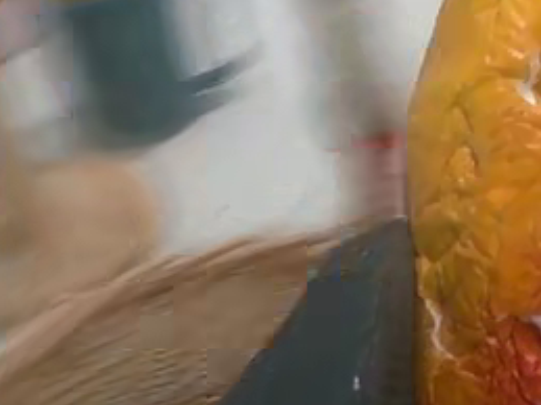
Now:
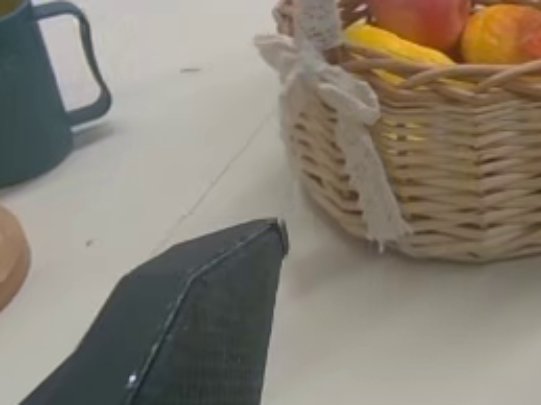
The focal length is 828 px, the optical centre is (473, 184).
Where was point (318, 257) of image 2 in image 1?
hidden
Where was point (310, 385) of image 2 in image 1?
hidden
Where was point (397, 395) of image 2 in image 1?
hidden
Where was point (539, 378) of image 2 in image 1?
out of view
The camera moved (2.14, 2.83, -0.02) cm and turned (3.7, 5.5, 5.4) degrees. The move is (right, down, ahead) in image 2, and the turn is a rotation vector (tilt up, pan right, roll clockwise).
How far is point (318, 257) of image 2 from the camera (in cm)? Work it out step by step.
Same point in image 1: hidden, so can't triangulate
Depth by eye ≈ 38.8 cm
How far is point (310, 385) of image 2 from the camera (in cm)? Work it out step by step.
Same point in image 1: hidden, so can't triangulate
Depth by eye ≈ 32.5 cm
